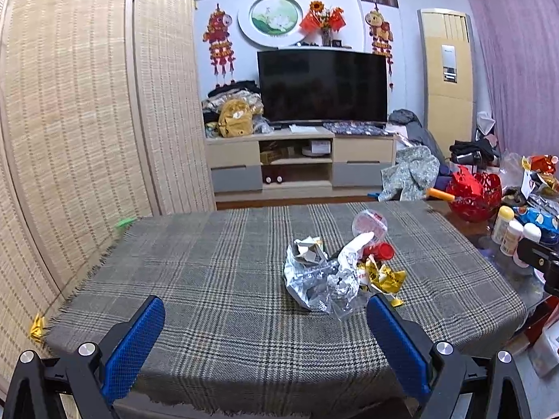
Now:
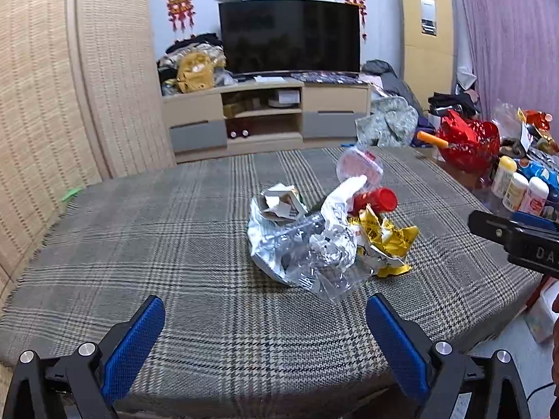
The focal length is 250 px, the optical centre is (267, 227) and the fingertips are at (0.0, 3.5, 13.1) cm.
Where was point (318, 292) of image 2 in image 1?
[330, 313]
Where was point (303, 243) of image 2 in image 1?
[323, 280]
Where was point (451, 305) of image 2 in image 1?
[433, 331]
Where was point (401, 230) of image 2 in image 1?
[393, 273]
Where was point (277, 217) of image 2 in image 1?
[306, 261]
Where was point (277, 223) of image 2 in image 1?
[306, 266]
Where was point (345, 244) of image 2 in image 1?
[351, 282]
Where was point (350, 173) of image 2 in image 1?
[362, 230]
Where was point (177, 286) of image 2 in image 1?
[228, 306]
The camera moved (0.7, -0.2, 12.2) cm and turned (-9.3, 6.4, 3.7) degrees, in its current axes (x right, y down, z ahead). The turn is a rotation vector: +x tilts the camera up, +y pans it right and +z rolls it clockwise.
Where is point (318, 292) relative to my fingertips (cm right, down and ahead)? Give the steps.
Match in image 1: (330, 313)
Lens distortion: too large to triangulate
Depth ≈ 25.9 cm
Right of the camera ≈ 5.6 cm
Down from the camera ≈ 7.0 cm
Offset = (right, down, depth) - fingertips = (5.6, 7.0, 25.9) - (0.0, 3.5, 13.1) = (5.6, 3.5, 12.8) cm
Between the fingers? no
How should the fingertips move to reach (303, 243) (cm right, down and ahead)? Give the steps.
Match in image 1: (323, 280)
Lens distortion: small
Without the rotation = (323, 280) rotated by (9.3, -6.4, -3.7) degrees = (295, 235)
Parallax in x = 295 - 303 = -8 px, too small to triangulate
Depth ≈ 27.3 cm
Right of the camera = (x - centre x) × depth / focal length = (303 - 267) × 27.3 / 250 = 3.9 cm
Down from the camera = (y - centre y) × depth / focal length = (243 - 227) × 27.3 / 250 = 1.7 cm
Offset = (right, down, depth) - fingertips = (3.9, 1.7, 27.3) - (0.0, 3.5, 13.1) = (3.9, -1.8, 14.2) cm
Between the fingers? no
